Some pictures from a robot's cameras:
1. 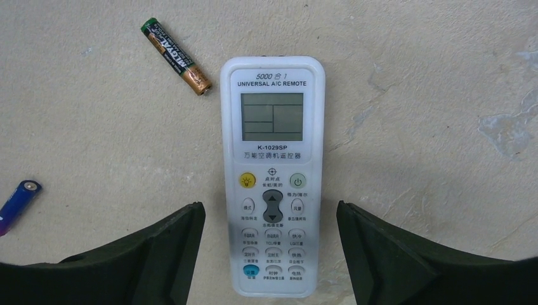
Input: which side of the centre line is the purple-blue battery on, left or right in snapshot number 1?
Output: left
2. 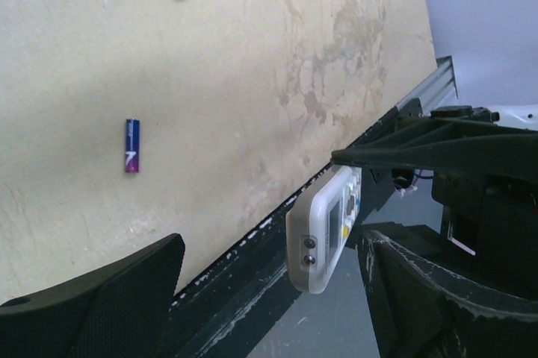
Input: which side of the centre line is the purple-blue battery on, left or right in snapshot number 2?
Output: left
